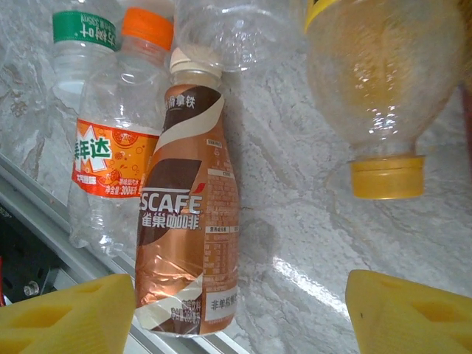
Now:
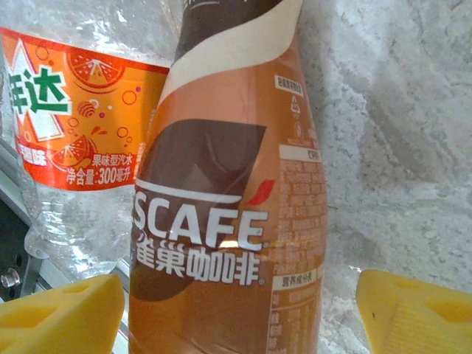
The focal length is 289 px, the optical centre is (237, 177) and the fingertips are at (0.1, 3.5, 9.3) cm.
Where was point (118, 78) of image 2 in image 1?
[134, 141]
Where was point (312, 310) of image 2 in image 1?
[227, 247]
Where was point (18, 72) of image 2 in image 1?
[87, 139]
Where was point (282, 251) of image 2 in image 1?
[209, 215]
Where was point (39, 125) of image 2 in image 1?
[94, 164]
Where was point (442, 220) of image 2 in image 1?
[302, 209]
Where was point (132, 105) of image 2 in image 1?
[140, 154]
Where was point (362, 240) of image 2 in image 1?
[267, 225]
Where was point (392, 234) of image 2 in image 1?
[281, 220]
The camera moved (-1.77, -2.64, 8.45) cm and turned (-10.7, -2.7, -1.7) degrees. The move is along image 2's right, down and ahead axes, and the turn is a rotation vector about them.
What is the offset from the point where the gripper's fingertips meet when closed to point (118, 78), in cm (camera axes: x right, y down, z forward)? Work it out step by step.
In image 1: (134, 141)
Lens distortion: small
Corrected for the turn = (134, 141) rotated by (10.7, 2.7, 1.7) degrees = (147, 82)
Disparity in x = 147 − 118 = 29 px
Pixels from centre = 147 − 237 = -90 px
Depth = (focal length × move right − pixels from centre × move ahead) ÷ disparity = (289 × (-1.77) − (-90) × 8.45) ÷ 29 = (-511.53 − (-760.5)) ÷ 29 = 248.97 ÷ 29 = 8.6 cm
Right of the camera = (x − centre x) × depth ÷ focal length = (118 − 237) × 8.6 ÷ 289 = -3.5 cm
Down from the camera = (y − centre y) × depth ÷ focal length = (78 − 177) × 8.6 ÷ 289 = -2.9 cm
From the fingertips = (right, down, depth) − fingertips = (-3.5, -2.9, 8.6) − (0.1, 3.5, 9.3) = (-3.6, -6.4, -0.7) cm
Is that point where the fingertips would close? no
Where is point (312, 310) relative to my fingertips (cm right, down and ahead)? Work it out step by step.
In image 1: (227, 247)
Lens distortion: small
Corrected for the turn = (227, 247) rotated by (10.7, 2.7, 1.7) degrees = (240, 192)
Disparity in y = 192 − 310 = -118 px
Pixels from centre = 192 − 177 = 15 px
Depth = (focal length × move down − pixels from centre × move ahead) ÷ disparity = (289 × (-2.64) − 15 × 8.45) ÷ (-118) = (-762.96 − 126.75) ÷ (-118) = -889.71 ÷ (-118) = 7.5 cm
Right of the camera = (x − centre x) × depth ÷ focal length = (312 − 237) × 7.5 ÷ 289 = 1.9 cm
Down from the camera = (y − centre y) × depth ÷ focal length = (310 − 177) × 7.5 ÷ 289 = 3.5 cm
From the fingertips = (right, down, depth) − fingertips = (1.9, 3.5, 7.5) − (0.1, 3.5, 9.3) = (1.8, 0.0, -1.8) cm
Is that point where the fingertips would close? yes
